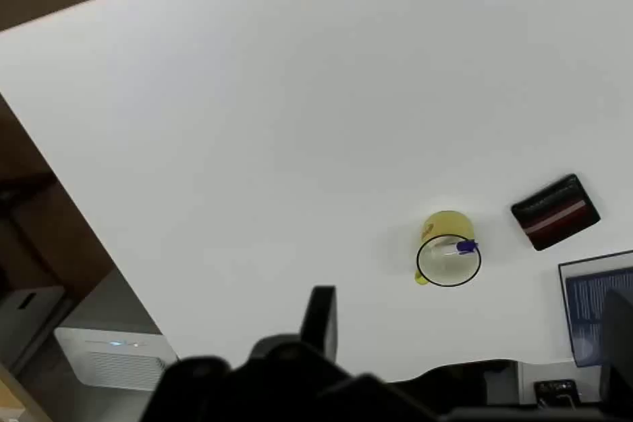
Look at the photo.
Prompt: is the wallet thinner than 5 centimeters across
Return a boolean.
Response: False

